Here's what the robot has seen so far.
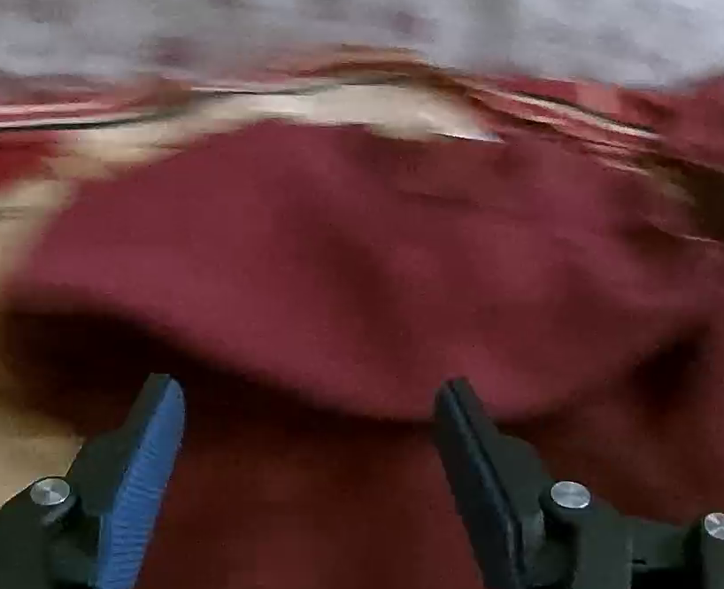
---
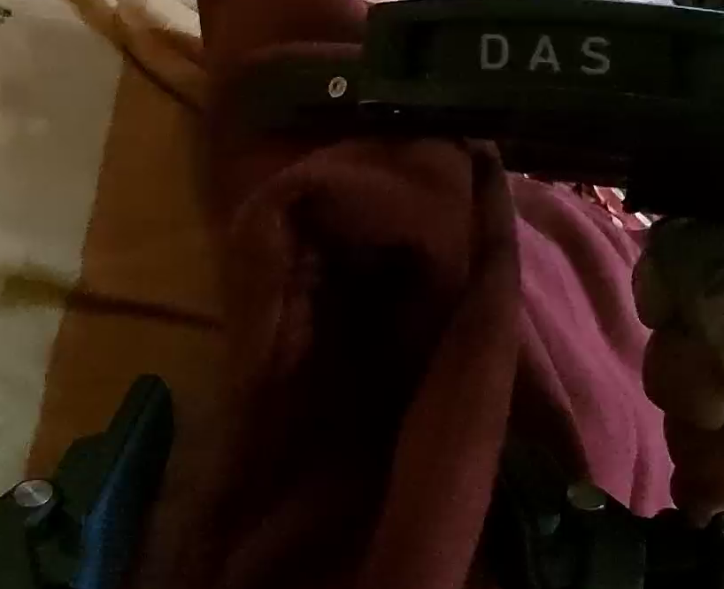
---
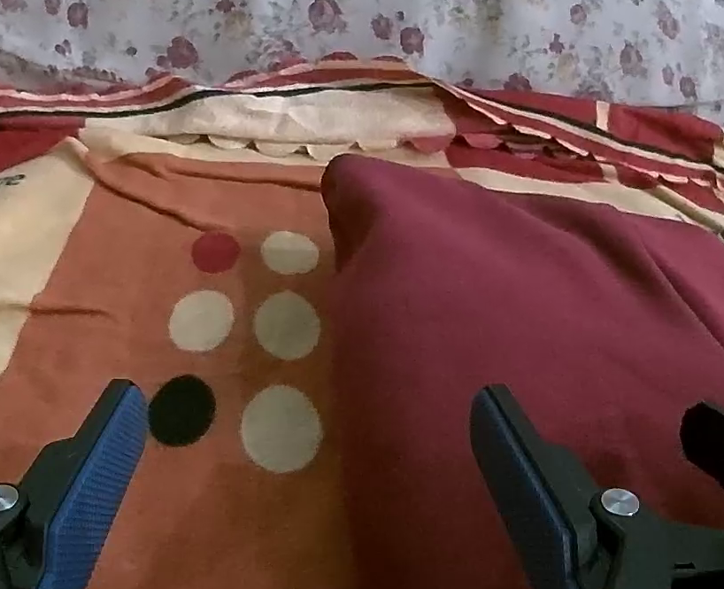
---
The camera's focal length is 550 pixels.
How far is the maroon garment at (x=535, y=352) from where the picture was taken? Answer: About 162 millimeters.
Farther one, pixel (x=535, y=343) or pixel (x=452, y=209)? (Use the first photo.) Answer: Pixel (x=452, y=209) is the farther one.
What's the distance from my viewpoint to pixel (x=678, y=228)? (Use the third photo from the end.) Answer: Approximately 288 millimeters.
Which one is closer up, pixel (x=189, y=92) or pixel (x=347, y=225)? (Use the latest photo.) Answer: Pixel (x=347, y=225), it seems.
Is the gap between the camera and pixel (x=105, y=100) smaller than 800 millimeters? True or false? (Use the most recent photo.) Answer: True.
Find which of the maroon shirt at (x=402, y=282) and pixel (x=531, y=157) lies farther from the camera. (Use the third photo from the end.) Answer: I think pixel (x=531, y=157).
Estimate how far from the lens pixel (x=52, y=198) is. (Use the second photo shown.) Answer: Close to 130 millimeters.
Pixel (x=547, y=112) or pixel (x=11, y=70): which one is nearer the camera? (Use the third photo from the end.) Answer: Pretty sure it's pixel (x=11, y=70).
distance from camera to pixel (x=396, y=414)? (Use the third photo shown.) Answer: I'd say 147 millimeters.
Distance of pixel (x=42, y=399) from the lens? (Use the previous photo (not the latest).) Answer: Approximately 104 millimeters.
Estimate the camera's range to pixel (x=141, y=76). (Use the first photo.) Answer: About 325 millimeters from the camera.
